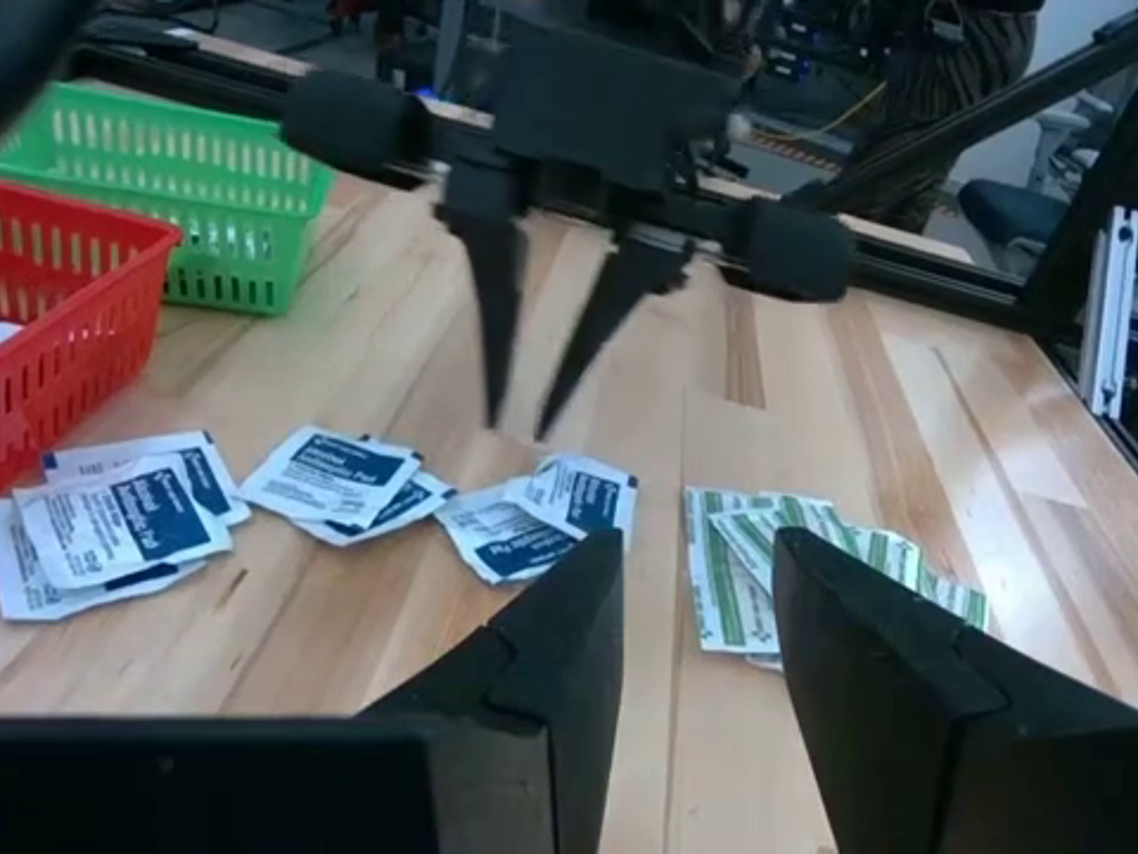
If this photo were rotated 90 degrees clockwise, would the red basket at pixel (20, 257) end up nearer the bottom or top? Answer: top
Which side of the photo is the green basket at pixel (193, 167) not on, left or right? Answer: right
